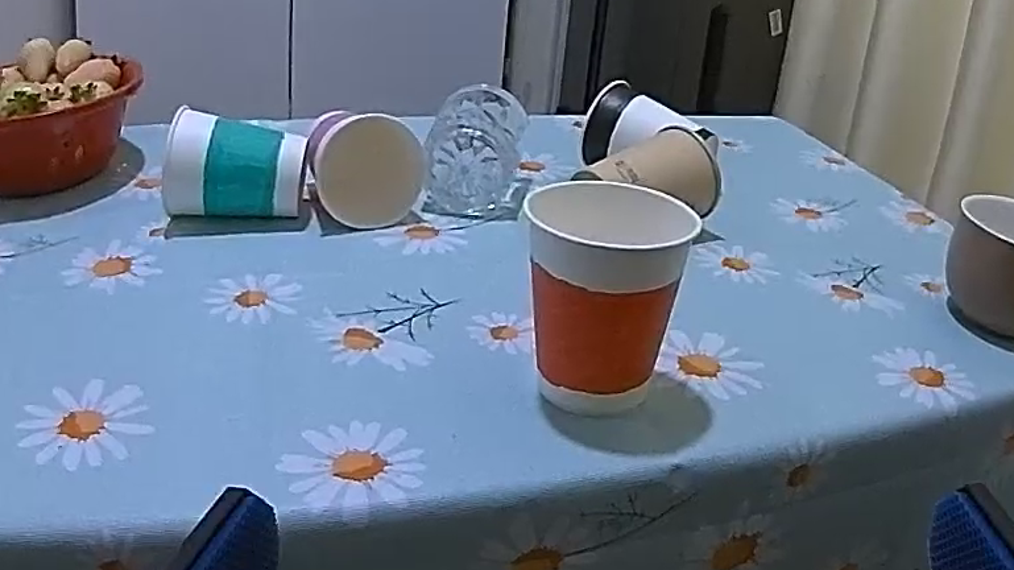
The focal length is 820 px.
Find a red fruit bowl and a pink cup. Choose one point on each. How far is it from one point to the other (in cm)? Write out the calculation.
Red fruit bowl: pixel (33, 127), depth ~ 45.3 cm
Pink cup: pixel (369, 169), depth ~ 50.7 cm
Offset across the image ~ 24.4 cm
Depth offset = 50.7 - 45.3 = 5.4 cm
Total distance = sqrt(offset across the image**2 + depth offset**2) = sqrt(24.4**2 + 5.4**2) = 25.0 cm
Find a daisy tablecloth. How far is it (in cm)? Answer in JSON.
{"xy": [185, 364], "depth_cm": 35.9}
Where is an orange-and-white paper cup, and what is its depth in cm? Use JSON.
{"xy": [609, 298], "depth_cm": 33.9}
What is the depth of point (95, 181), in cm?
53.3
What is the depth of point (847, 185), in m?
0.715
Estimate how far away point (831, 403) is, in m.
0.405
